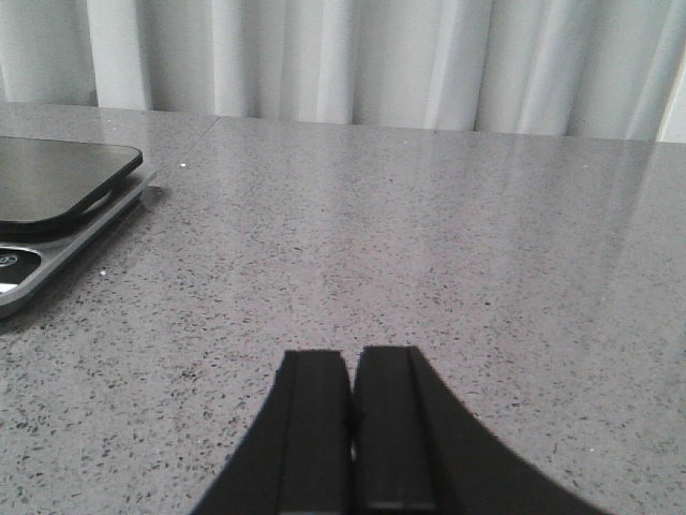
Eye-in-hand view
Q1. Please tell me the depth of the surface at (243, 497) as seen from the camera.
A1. From where the picture was taken, the surface at (243, 497) is about 6.6 centimetres away.

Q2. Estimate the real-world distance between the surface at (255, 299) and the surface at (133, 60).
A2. The surface at (255, 299) and the surface at (133, 60) are 47.5 centimetres apart.

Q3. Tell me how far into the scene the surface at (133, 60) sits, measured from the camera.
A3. The distance from the camera to the surface at (133, 60) comes out to 64.3 centimetres.

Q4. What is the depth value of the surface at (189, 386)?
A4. In this image, the depth of the surface at (189, 386) is roughly 23.0 centimetres.

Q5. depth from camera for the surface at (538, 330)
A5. Along the camera's viewing axis, the surface at (538, 330) is 28.6 centimetres out.

